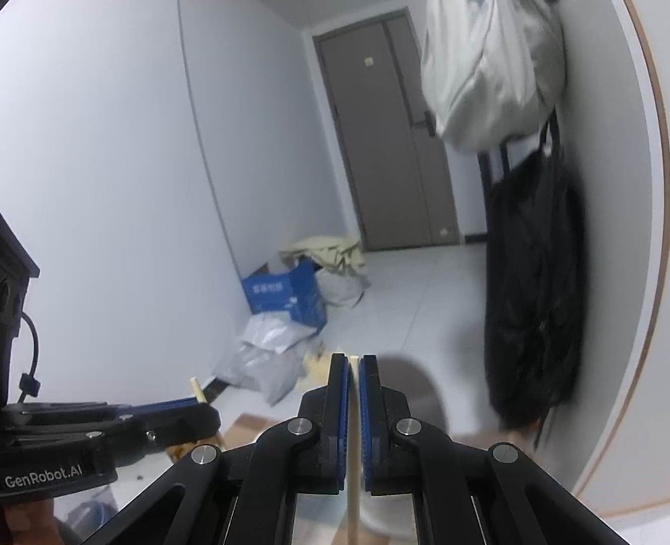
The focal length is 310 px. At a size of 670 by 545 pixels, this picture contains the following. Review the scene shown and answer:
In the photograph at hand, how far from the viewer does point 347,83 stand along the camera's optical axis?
226.0 centimetres

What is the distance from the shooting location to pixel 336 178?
2559 millimetres

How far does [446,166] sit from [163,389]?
2336mm

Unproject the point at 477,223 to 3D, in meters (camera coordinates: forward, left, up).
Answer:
(2.292, -1.136, 0.398)

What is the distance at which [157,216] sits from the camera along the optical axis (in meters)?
1.10

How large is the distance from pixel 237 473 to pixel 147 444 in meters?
0.07

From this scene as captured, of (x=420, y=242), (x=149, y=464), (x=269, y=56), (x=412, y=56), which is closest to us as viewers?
(x=149, y=464)

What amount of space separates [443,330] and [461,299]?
308 mm

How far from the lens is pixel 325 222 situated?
2.36 m

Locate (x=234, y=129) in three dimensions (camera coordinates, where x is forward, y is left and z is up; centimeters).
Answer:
(150.5, 55.4, 77.6)

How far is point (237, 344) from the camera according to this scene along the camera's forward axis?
1.43 meters

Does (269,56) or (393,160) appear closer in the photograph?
(269,56)

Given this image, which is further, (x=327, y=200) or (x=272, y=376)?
(x=327, y=200)

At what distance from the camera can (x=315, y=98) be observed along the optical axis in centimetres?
230.3

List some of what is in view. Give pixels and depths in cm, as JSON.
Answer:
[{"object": "holder", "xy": [417, 387], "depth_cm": 26.6}]

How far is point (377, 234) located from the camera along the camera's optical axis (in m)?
2.71

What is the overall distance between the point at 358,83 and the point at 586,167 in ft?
7.89

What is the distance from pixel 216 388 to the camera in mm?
1258
